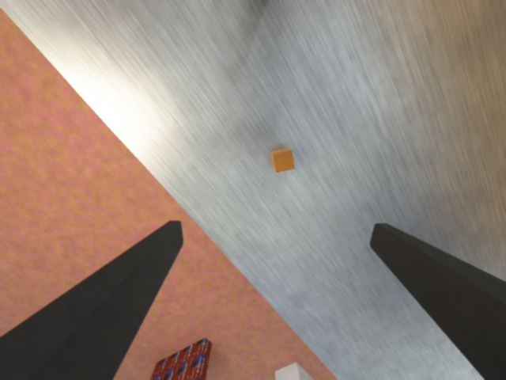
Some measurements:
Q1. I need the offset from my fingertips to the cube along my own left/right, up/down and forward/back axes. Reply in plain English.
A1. To get to the cube: 3.1 centimeters right, 1.1 centimeters up and 18.0 centimeters forward.

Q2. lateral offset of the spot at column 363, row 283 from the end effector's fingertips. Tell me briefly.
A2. 22.4 centimeters right.

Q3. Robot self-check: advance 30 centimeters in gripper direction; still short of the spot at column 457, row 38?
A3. nope

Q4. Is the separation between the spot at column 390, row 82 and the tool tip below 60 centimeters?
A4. yep

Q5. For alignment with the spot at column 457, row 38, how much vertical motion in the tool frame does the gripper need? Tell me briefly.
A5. Target offset 17.3 centimeters up.

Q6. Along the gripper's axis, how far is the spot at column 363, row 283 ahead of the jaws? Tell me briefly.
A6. Something like 21.0 centimeters.

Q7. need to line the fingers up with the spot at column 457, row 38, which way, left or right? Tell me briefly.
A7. Looks like right.

